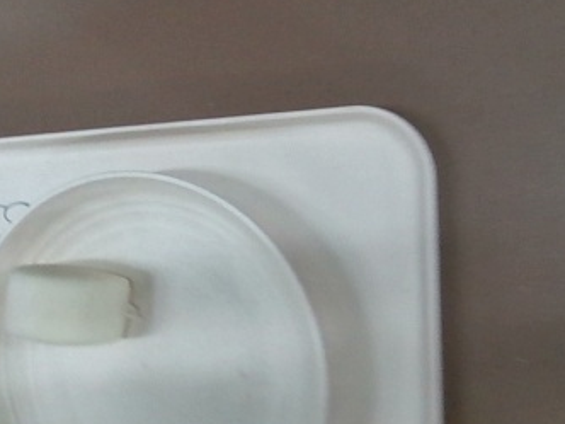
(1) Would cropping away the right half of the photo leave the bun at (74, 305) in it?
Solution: Yes.
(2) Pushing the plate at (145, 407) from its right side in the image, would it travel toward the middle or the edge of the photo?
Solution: The edge.
